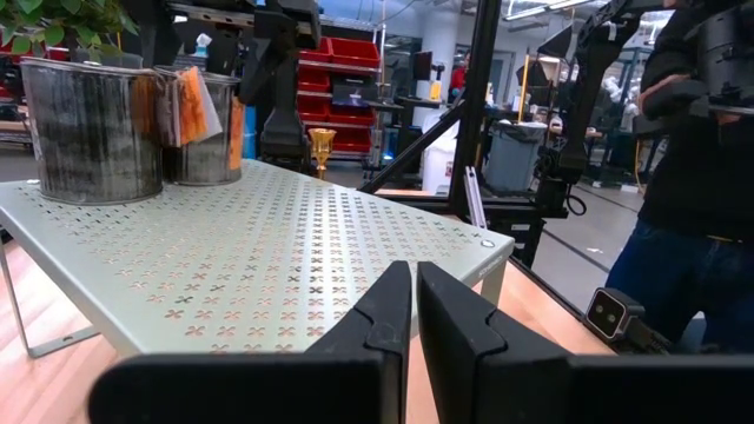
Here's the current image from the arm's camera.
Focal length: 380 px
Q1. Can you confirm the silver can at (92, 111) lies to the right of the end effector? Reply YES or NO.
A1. NO.

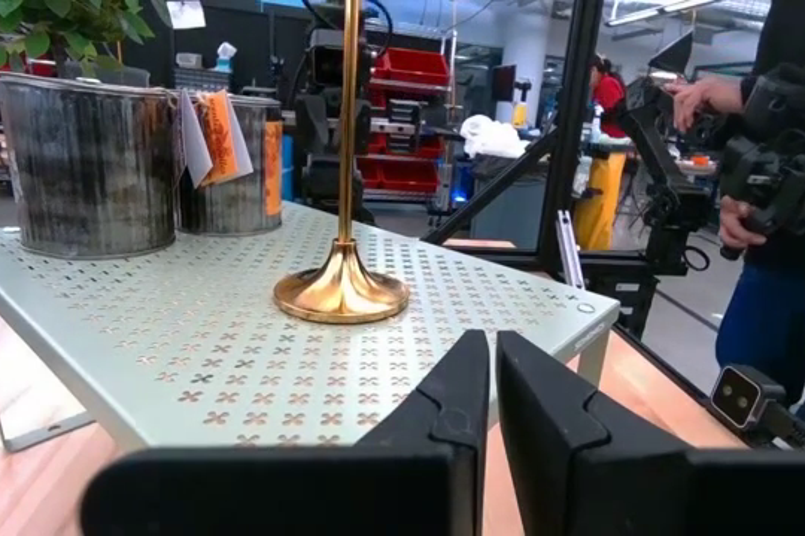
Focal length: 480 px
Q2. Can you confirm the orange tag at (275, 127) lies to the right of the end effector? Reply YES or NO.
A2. NO.

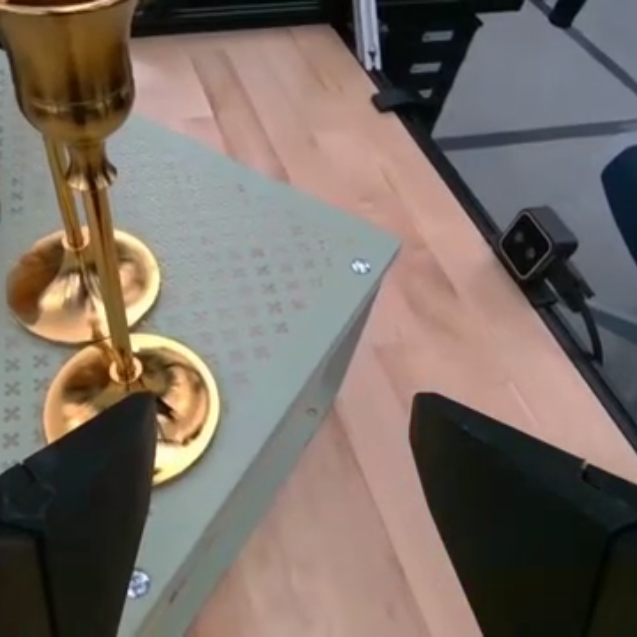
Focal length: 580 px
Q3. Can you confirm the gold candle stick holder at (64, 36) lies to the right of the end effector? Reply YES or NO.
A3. NO.

